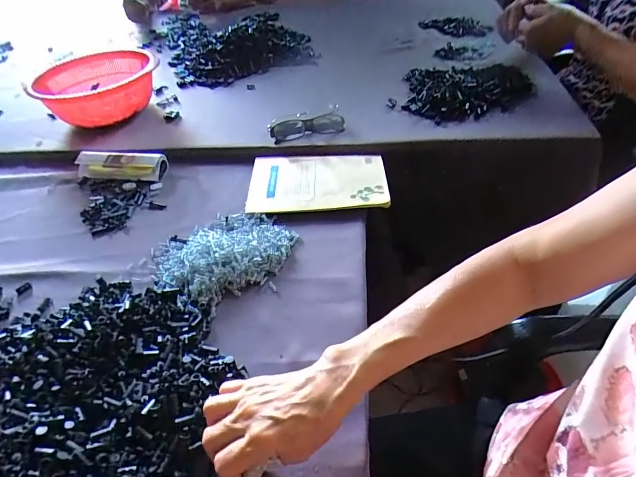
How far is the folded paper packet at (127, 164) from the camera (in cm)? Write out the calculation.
Endpoints: (74, 163), (168, 166)
Physical size ≈ 16.0 cm
Size in pixels = √((168 − 74)² + (166 − 163)²) = 94 px
Focal length ≈ 400 px
Depth = focal length × physical size / size in pixels = 400 × 16.0 / 94 = 68.1 cm
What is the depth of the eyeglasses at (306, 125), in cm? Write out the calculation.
Endpoints: (268, 132), (344, 119)
Physical size ≈ 13.1 cm
Size in pixels = √((344 − 268)² + (132 − 119)²) = 77 px
Depth = focal length × physical size / size in pixels = 400 × 13.1 / 77 = 68.1 cm
